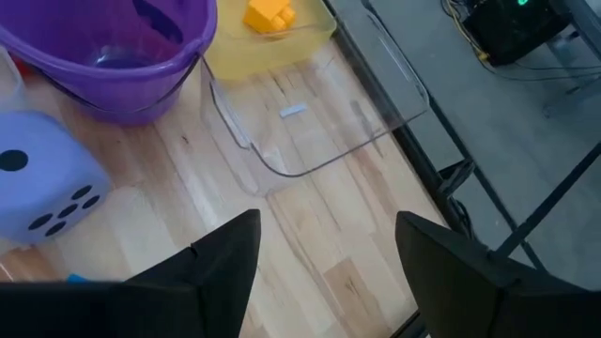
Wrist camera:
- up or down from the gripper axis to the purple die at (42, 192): down
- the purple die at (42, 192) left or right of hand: left
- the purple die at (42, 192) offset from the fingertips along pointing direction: 10.3 centimetres
